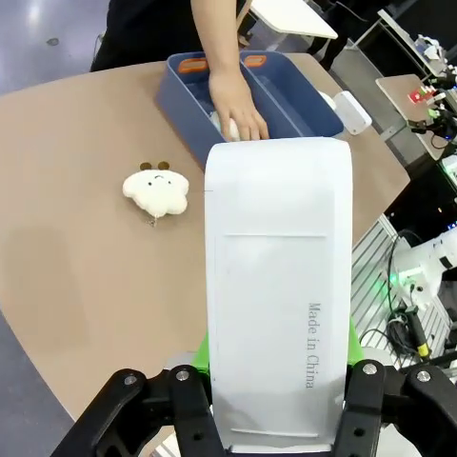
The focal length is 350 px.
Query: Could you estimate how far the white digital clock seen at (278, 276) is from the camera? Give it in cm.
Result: 10.0 cm
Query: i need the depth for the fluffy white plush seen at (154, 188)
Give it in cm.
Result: 49.1 cm
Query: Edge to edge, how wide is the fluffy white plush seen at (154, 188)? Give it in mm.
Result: 94 mm
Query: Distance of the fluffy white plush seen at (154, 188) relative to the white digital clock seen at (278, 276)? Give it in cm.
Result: 43.3 cm
